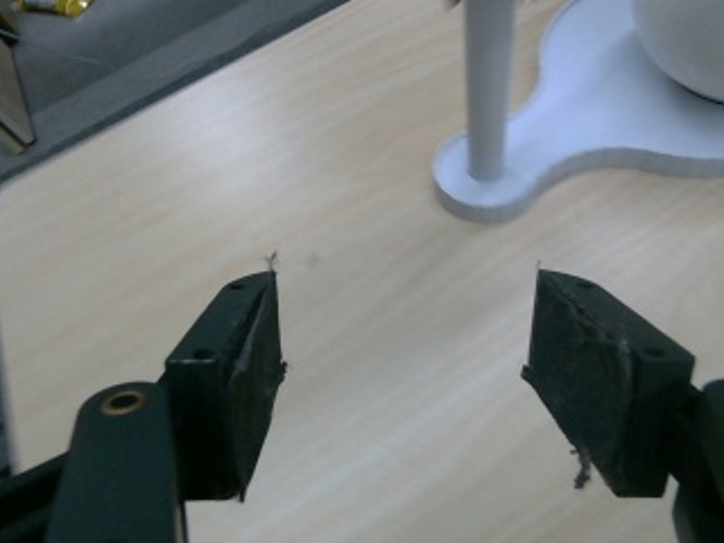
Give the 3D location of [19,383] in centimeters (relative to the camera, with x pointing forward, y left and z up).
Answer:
(28.3, 19.7, -6.5)

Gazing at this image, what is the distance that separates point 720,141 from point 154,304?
1.067ft

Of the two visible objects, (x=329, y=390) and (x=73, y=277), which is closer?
(x=329, y=390)

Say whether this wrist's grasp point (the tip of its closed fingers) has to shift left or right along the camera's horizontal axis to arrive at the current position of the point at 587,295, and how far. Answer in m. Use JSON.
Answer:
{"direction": "right", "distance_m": 0.030}

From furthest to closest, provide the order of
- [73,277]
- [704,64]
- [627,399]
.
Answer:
[73,277]
[704,64]
[627,399]

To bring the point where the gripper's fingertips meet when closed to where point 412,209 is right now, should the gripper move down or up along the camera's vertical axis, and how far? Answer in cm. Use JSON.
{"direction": "up", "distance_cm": 4.4}

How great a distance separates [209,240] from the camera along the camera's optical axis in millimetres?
307

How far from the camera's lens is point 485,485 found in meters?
0.208

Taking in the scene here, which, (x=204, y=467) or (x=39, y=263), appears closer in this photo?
(x=204, y=467)

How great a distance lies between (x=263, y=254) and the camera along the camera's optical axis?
29.3 cm

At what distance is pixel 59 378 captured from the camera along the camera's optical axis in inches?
10.98

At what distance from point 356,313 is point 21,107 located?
1.457 metres

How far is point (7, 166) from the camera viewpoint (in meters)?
1.222

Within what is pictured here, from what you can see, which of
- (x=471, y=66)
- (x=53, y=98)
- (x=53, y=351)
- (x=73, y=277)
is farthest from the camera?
(x=53, y=98)

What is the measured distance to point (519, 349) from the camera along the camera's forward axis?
234mm

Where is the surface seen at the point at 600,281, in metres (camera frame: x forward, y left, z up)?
(0.243, -0.120, -0.005)

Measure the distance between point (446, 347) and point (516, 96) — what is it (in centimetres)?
17.6

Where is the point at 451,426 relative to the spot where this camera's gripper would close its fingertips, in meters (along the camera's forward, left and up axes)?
(0.110, -0.030, -0.063)

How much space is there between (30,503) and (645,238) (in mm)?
270

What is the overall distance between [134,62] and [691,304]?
4.872 ft

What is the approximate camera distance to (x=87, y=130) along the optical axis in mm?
1240

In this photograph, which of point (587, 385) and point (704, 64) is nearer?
point (587, 385)

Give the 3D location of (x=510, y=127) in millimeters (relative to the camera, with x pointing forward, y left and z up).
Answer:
(288, -87, 85)

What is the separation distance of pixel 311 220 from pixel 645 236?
184mm

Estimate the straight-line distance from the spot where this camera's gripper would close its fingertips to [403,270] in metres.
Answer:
0.156

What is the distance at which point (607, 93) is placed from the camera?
0.932 ft

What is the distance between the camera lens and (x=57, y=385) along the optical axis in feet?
0.909
